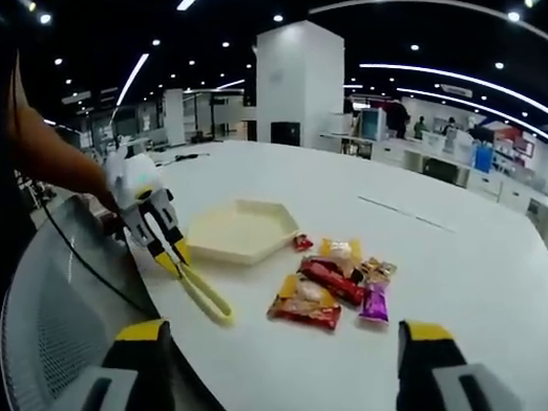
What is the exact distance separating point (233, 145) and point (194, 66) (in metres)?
4.811

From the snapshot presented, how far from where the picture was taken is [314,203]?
0.568 m

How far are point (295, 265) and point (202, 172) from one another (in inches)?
27.79

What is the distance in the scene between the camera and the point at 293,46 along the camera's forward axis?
2.636 m

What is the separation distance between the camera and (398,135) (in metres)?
3.718

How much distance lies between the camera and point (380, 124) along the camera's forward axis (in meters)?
2.197

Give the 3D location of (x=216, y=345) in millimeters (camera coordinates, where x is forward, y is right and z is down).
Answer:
(205, -66, 155)

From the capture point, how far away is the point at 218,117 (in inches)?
235.33

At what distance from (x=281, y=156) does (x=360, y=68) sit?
5534 mm

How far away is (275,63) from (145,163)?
3.478m

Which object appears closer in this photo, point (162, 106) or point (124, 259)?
point (124, 259)

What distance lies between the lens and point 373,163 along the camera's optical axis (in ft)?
3.585

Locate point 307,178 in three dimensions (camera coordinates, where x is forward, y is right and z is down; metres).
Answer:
(0.784, 0.118, -0.097)

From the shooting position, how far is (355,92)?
6022 millimetres

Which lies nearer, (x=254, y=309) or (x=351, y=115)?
(x=254, y=309)

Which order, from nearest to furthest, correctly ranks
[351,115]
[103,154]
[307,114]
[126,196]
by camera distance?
[126,196], [351,115], [307,114], [103,154]

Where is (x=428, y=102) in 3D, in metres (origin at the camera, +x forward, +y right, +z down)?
(5.081, 4.722, -3.393)

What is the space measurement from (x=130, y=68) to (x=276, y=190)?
5542 millimetres

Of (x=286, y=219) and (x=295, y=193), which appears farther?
(x=295, y=193)

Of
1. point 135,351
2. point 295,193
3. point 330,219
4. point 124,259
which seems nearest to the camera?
point 135,351

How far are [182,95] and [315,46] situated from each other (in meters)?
4.591

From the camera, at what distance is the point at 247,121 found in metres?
3.873

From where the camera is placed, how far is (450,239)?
386mm
